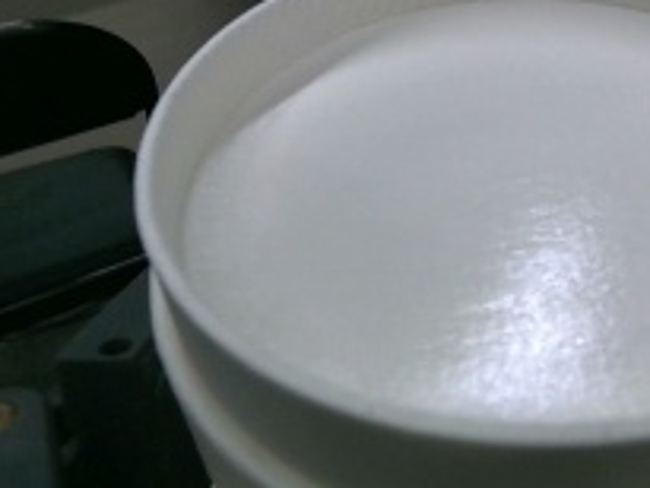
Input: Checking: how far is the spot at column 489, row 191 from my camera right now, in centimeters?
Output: 8.3 centimeters
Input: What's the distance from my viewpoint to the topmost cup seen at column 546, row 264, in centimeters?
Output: 7.5 centimeters
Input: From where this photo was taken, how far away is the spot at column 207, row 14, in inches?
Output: 66.7 inches
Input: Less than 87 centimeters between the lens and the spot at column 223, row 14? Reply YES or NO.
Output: NO
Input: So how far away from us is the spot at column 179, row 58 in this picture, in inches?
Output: 66.7 inches
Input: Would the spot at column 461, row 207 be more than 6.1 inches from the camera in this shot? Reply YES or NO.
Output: NO
